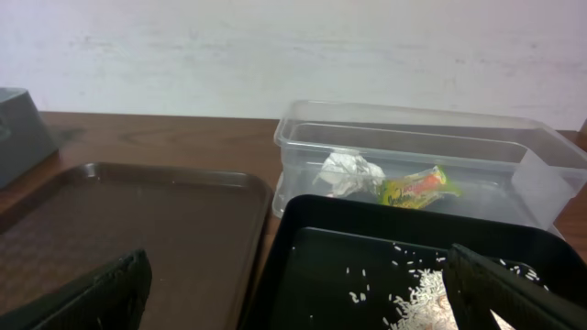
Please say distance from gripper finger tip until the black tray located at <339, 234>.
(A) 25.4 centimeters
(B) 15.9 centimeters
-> (A)
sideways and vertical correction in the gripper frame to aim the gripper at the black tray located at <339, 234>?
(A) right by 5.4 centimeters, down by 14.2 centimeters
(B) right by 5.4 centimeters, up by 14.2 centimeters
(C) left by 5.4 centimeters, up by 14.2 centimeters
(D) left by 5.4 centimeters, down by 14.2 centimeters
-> (A)
